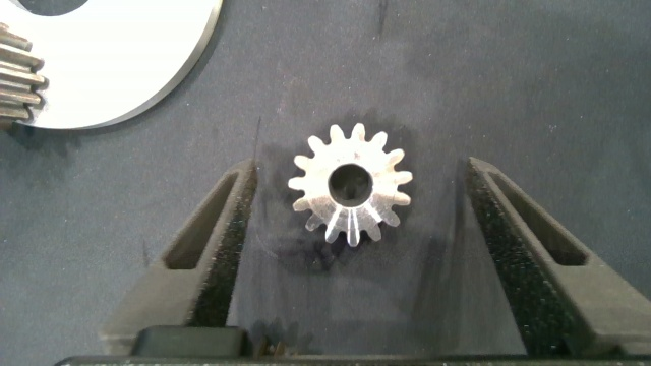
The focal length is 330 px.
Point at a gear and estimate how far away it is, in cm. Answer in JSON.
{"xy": [351, 181], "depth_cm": 13.3}
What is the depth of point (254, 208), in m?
0.140
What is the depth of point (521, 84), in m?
0.129
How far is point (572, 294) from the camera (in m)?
0.069
